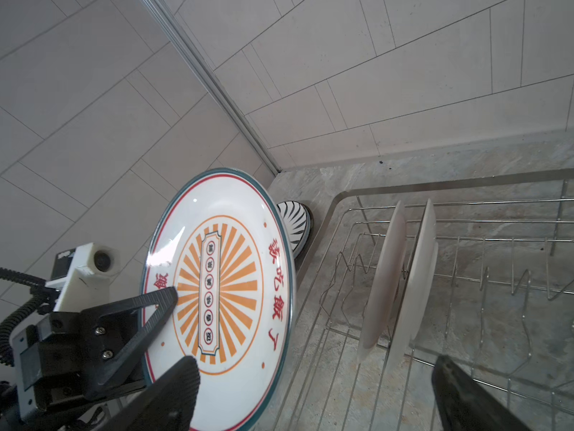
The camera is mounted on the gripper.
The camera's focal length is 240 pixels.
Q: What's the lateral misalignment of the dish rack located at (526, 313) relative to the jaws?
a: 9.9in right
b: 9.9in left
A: a: 9.9in right
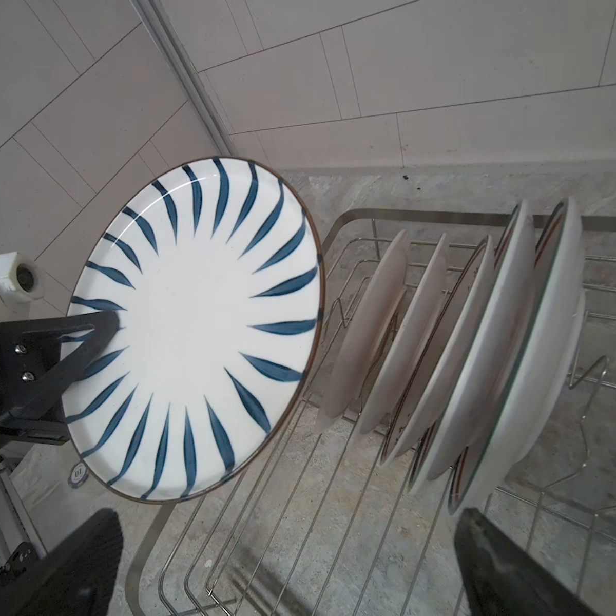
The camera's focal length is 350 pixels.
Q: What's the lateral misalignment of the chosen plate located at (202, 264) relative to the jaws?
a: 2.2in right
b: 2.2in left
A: b: 2.2in left
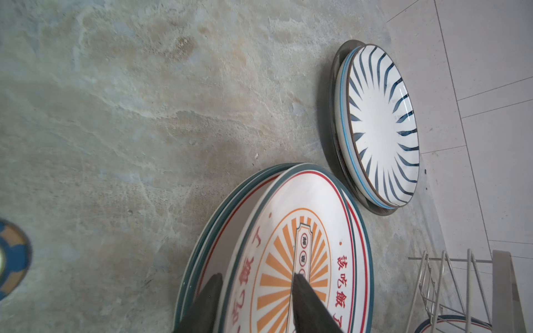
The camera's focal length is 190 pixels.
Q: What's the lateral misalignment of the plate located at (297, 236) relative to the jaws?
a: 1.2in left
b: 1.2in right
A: b: 1.2in right
